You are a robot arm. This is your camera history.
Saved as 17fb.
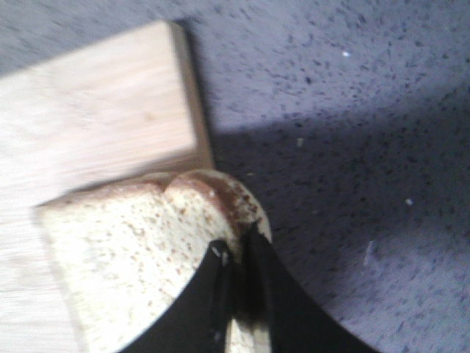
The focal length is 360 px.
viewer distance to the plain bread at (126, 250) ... 15.4 cm
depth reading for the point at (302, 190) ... 18.2 cm
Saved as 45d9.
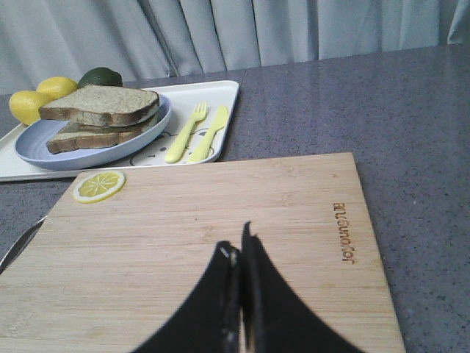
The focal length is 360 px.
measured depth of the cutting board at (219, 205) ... 36.0 cm
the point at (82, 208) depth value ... 39.3 cm
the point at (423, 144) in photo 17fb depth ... 16.2 cm
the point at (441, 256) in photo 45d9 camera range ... 29.0 cm
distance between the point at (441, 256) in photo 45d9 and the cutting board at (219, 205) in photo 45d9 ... 19.5 cm
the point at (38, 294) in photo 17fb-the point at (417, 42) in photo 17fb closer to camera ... the point at (417, 42) in photo 17fb
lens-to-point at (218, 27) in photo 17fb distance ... 18.6 cm
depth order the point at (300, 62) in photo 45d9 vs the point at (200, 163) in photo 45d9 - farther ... the point at (300, 62) in photo 45d9
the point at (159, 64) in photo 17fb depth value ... 18.1 cm
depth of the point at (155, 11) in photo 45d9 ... 67.8 cm
